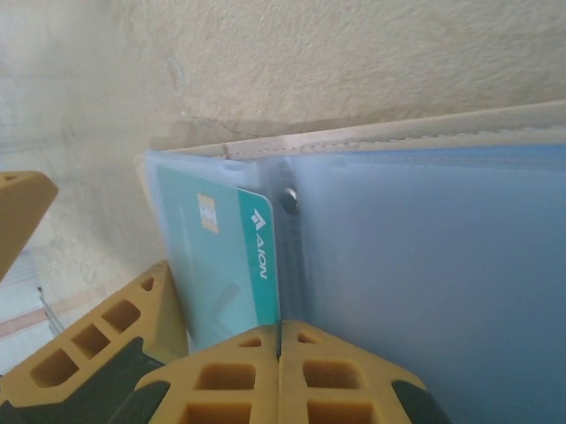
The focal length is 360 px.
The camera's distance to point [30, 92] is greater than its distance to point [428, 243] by 8.2 inches.
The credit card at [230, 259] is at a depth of 4.0 inches.
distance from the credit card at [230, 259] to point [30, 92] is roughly 11.0 inches
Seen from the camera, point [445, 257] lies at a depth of 2.7 inches.
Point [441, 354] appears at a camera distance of 2.9 inches.
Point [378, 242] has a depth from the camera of 3.0 inches.
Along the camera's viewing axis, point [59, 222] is 13.0 inches out.
